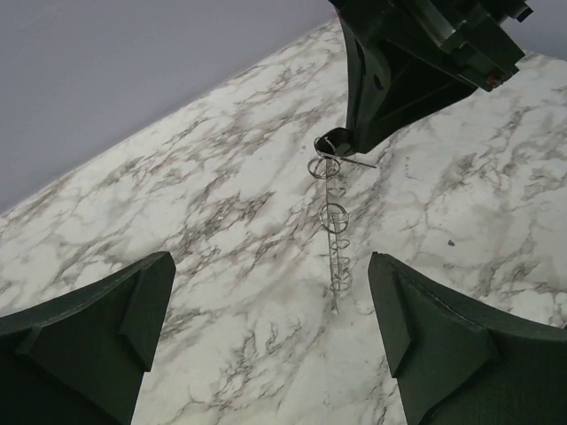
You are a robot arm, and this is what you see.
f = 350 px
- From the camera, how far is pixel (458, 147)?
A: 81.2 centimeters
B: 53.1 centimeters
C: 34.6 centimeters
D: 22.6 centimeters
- B
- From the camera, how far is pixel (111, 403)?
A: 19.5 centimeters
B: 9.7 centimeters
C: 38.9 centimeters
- B
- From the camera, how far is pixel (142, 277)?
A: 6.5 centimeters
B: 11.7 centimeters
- B
